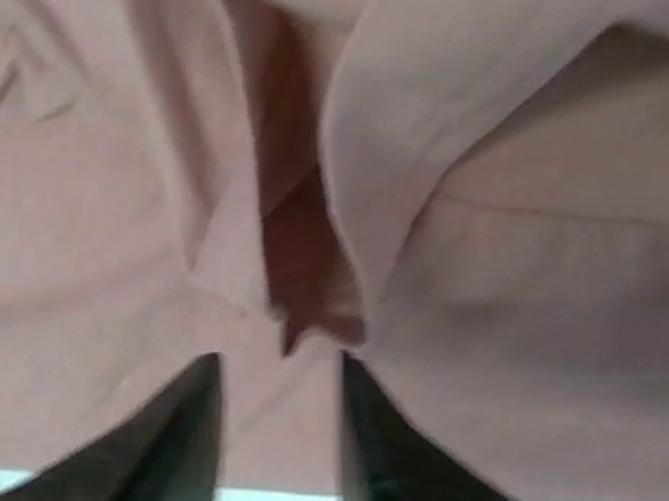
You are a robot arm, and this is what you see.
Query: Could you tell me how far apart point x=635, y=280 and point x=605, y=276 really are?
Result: Somewhere around 0.006 m.
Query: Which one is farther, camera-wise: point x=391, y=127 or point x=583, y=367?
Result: The farther one is point x=583, y=367.
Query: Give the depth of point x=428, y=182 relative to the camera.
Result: Depth: 0.164 m.
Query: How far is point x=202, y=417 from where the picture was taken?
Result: Close to 0.117 m.
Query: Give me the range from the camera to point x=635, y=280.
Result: Approximately 0.167 m.
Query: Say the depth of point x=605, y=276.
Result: Estimated at 0.169 m.
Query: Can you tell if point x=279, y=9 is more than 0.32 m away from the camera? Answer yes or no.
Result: no
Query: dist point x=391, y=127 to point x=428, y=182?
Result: 0.024 m or so.
